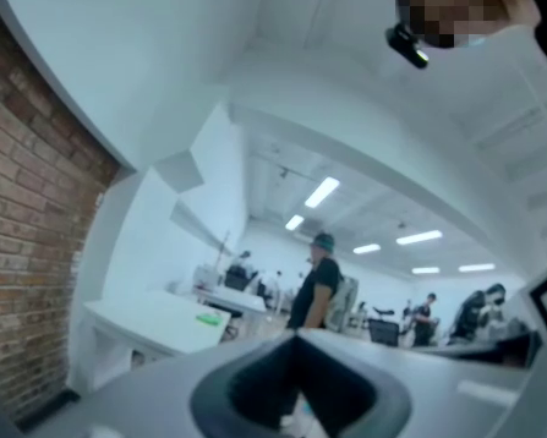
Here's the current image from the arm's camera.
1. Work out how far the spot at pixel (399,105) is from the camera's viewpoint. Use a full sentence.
The spot at pixel (399,105) is at a depth of 1.41 metres.
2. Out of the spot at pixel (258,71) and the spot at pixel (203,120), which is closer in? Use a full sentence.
When the spot at pixel (258,71) and the spot at pixel (203,120) are compared by distance to the camera, the closer is the spot at pixel (203,120).
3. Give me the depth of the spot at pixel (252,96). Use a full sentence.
Measured from the camera, the spot at pixel (252,96) is 1.17 metres away.
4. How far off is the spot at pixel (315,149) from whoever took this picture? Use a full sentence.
The spot at pixel (315,149) is at a depth of 1.35 metres.
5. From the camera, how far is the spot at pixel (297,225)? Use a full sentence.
The spot at pixel (297,225) sits 5.42 metres from the camera.
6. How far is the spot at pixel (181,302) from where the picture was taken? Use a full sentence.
The camera is separated from the spot at pixel (181,302) by 1.14 metres.
